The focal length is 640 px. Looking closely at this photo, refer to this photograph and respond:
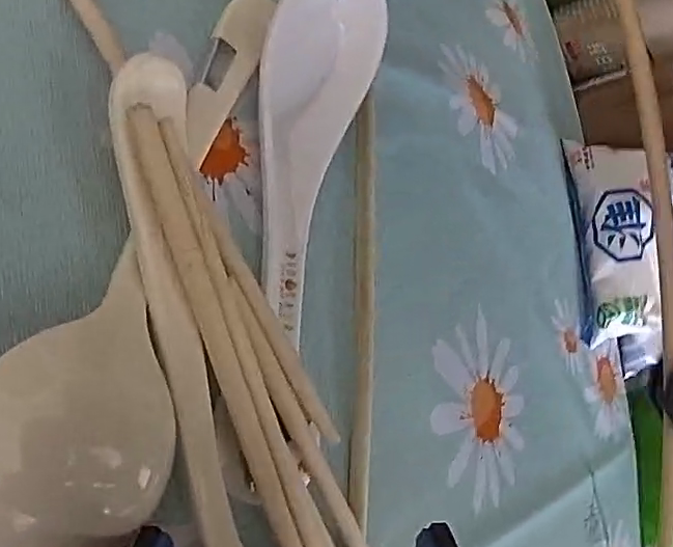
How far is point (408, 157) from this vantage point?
218 mm

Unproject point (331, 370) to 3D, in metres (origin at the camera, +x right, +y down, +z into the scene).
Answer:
(-0.001, 0.025, 0.168)

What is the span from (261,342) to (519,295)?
0.153 meters

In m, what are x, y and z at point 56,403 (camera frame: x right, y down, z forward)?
(-0.048, 0.021, 0.101)

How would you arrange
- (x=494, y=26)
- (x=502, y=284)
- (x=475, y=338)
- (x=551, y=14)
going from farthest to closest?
(x=551, y=14)
(x=494, y=26)
(x=502, y=284)
(x=475, y=338)

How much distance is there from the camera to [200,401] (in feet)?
0.404

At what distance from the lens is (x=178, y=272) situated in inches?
5.01

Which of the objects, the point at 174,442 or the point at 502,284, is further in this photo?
the point at 502,284

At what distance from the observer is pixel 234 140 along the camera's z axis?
161mm

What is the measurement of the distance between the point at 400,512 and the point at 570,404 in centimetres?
13.8

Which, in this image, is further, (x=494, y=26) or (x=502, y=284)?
(x=494, y=26)

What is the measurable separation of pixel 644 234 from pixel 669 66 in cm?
10.5

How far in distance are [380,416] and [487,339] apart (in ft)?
0.237

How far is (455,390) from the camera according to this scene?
0.688ft

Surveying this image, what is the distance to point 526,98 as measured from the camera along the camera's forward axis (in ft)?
1.045

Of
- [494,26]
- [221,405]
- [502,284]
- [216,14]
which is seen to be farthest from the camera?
[494,26]

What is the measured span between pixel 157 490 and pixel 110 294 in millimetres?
40

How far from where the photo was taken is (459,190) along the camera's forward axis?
0.239m

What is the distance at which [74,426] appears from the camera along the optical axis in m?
0.102

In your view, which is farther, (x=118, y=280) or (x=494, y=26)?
(x=494, y=26)

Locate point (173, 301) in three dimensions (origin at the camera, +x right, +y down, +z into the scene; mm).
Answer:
(-32, 5, 125)

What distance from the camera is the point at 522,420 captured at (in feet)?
0.793

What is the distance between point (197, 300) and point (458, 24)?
0.213 metres
